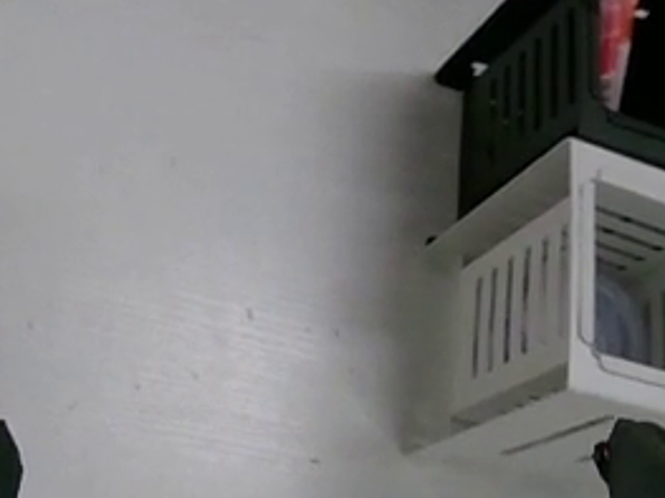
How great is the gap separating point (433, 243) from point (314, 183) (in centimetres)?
6.6

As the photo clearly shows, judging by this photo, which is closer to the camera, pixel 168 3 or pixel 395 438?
pixel 395 438

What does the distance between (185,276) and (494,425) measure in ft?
0.50

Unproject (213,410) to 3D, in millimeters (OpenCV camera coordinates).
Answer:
(-52, 71, 430)

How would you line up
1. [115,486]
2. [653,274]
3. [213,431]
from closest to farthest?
[115,486]
[213,431]
[653,274]

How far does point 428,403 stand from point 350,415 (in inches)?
1.69

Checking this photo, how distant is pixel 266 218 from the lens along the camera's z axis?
0.47 metres

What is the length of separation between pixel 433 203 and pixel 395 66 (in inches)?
3.12

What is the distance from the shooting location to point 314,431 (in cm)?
44.5

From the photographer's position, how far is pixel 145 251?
1.458ft

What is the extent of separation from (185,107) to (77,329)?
124 mm

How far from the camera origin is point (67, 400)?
1.333 feet

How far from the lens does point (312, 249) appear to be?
1.572 ft

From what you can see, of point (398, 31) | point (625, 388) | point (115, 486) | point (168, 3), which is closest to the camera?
point (625, 388)

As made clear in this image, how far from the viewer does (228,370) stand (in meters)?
0.44

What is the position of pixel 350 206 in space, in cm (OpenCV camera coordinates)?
(0.9, -2.1, 49.7)

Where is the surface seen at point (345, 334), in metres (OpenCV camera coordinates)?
(0.006, 0.041, 0.469)

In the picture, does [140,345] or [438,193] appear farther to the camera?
[438,193]

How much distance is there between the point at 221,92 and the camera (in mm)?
490

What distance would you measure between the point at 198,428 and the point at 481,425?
0.398 feet

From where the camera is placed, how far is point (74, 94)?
45.8 centimetres

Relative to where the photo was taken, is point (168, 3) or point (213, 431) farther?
point (168, 3)

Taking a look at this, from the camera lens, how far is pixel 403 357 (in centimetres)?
47.7
